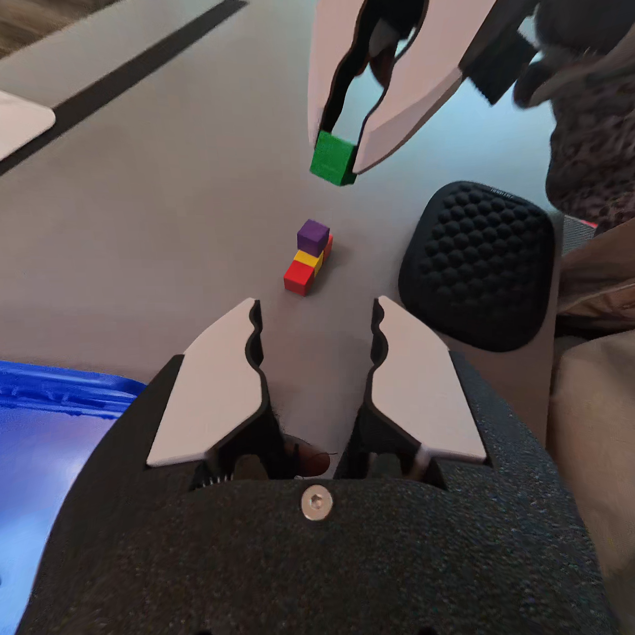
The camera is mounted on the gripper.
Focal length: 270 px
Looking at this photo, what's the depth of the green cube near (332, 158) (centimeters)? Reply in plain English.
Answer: The z-distance from the camera to the green cube near (332, 158) is 13.6 centimeters.
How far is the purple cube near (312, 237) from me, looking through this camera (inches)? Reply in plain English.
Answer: Looking through the camera, the purple cube near (312, 237) is about 8.5 inches away.
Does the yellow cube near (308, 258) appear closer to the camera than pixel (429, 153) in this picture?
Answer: yes
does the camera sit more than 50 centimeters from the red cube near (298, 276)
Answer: no
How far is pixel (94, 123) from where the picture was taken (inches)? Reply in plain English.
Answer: Measured from the camera, pixel (94, 123) is 12.7 inches away.
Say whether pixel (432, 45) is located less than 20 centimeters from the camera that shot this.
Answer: yes
